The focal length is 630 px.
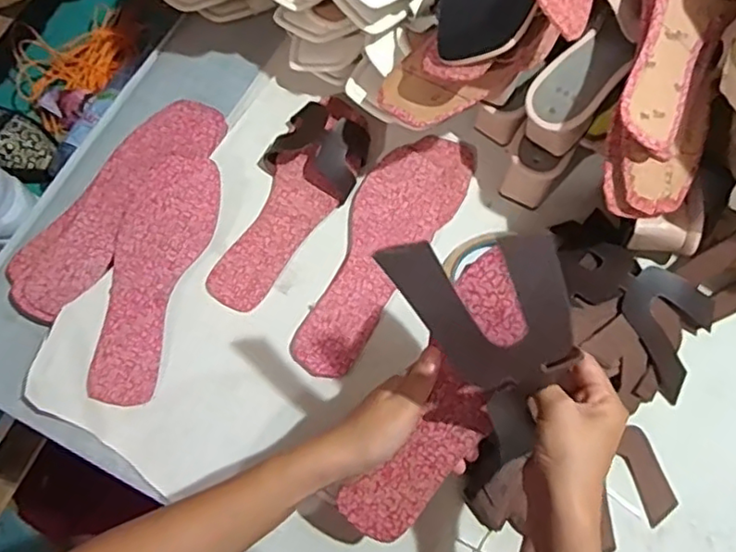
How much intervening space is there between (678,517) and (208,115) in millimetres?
588

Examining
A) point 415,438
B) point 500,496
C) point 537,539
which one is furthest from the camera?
point 500,496

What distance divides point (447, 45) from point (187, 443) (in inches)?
16.16

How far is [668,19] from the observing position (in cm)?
48.7

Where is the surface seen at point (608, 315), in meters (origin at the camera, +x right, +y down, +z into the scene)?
(0.215, 0.035, 0.557)

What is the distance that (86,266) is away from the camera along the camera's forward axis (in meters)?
0.602

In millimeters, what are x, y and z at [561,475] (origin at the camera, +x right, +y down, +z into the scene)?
(117, 121, 378)

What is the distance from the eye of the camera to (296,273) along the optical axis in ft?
2.026

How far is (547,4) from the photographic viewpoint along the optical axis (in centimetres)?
43.5

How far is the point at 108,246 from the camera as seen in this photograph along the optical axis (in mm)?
607

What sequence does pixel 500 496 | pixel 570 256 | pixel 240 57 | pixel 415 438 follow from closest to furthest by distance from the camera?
pixel 415 438 → pixel 500 496 → pixel 570 256 → pixel 240 57

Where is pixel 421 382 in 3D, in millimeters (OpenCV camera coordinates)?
(38, 75, 445)

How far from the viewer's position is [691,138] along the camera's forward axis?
1.684 feet

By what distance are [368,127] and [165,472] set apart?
1.289ft

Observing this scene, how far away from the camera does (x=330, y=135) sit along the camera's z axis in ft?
2.084

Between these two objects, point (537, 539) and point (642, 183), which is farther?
point (642, 183)

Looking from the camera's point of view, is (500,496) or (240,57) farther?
(240,57)

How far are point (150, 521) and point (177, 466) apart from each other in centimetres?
15.6

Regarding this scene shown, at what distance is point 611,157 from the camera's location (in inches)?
19.67

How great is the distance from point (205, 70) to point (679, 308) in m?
0.550

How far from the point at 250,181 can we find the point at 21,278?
23.4 cm

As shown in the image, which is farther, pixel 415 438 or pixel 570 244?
pixel 570 244

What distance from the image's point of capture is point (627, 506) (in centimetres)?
55.0
